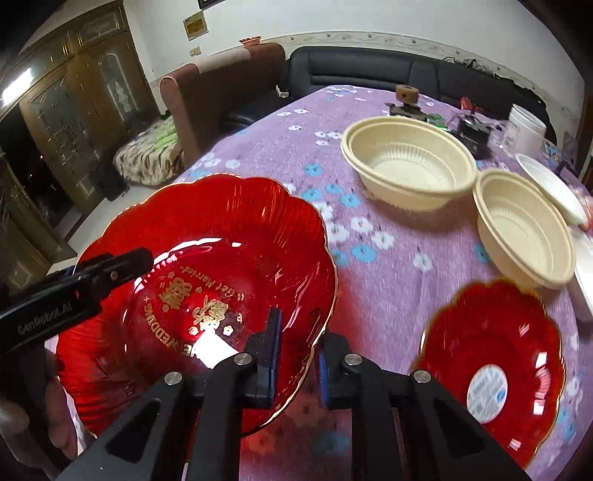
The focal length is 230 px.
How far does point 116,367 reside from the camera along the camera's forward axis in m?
0.112

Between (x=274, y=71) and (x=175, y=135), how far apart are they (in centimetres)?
88.8

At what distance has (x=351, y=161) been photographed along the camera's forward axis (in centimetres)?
18.8

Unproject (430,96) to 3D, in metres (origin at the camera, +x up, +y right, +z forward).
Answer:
(0.885, 0.765, 0.858)

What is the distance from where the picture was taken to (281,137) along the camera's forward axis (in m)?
0.318

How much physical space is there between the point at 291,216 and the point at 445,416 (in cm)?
14.6

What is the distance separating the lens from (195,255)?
0.590 ft

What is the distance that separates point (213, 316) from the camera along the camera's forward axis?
0.494ft

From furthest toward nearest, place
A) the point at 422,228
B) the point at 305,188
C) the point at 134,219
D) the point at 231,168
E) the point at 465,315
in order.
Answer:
the point at 231,168
the point at 305,188
the point at 422,228
the point at 134,219
the point at 465,315

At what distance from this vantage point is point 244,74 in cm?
107.6

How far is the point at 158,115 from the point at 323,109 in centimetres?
317.9

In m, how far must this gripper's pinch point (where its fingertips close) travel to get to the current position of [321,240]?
0.050

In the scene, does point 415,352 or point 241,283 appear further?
point 241,283

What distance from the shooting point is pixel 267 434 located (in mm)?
111

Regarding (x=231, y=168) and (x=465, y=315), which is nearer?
(x=465, y=315)

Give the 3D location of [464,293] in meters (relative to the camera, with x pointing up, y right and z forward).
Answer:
(-0.026, 0.115, 0.120)

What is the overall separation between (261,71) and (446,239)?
1616mm

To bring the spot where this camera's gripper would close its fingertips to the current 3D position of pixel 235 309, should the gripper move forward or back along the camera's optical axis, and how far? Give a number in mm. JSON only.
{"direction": "forward", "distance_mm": 24}

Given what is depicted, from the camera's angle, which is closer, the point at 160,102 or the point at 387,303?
the point at 387,303

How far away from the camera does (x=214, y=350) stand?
137 mm

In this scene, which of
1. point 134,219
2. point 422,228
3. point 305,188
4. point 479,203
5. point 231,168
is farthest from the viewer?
point 231,168

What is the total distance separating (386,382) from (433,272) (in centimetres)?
13.3

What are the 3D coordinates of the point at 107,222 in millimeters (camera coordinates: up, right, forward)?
(334, -1865, 1710)

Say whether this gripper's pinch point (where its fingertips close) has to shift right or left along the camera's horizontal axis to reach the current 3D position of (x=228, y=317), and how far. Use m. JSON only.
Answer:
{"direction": "left", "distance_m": 0.046}

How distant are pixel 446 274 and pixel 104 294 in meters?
0.244

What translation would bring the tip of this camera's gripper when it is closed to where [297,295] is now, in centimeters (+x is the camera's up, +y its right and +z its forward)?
(1.1, 0.2, 1.4)

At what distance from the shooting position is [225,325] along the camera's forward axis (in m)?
0.147
